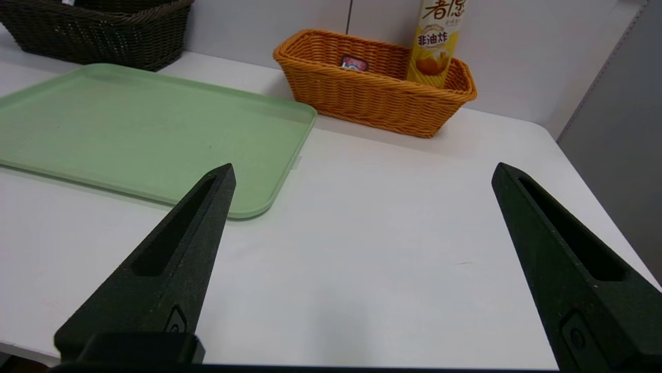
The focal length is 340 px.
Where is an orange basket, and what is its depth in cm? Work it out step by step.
Pixel: (371, 97)
Opposite edges: (278, 62), (463, 104)
Apparent size = sqrt((463 - 278)^2 + (104 - 62)^2) = 190 px
Physical size: about 25.9 cm
Depth = focal length * physical size / apparent size = 340 * 25.9 / 190 = 46.3 cm
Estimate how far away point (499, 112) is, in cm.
63.9
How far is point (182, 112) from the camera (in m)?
0.476
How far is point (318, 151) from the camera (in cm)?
44.9
